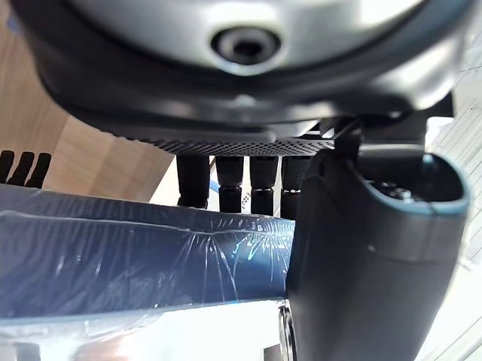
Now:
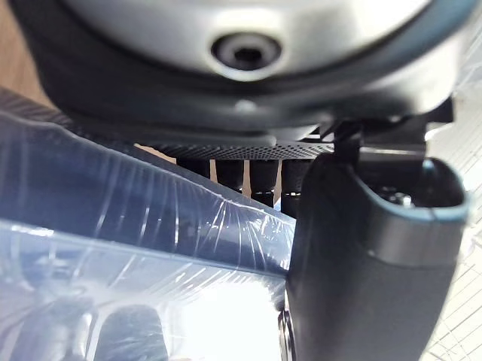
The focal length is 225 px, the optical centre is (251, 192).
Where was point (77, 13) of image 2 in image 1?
on the gripper
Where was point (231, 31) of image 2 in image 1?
moved
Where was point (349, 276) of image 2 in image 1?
on the gripper
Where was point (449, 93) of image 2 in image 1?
on the gripper
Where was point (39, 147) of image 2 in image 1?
out of view
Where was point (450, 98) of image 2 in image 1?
on the gripper
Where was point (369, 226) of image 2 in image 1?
on the gripper
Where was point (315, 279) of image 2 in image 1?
on the gripper
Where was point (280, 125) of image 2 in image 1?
on the gripper
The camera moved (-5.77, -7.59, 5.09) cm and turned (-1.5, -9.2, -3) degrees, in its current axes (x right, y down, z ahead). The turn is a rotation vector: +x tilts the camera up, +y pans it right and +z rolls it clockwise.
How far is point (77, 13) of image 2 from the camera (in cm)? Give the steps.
In image 1: it moves with the camera, so can't triangulate
Estimated depth ≈ 3.8 cm
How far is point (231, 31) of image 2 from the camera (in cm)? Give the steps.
In image 1: it moved, so can't triangulate
Estimated depth ≈ 3.8 cm
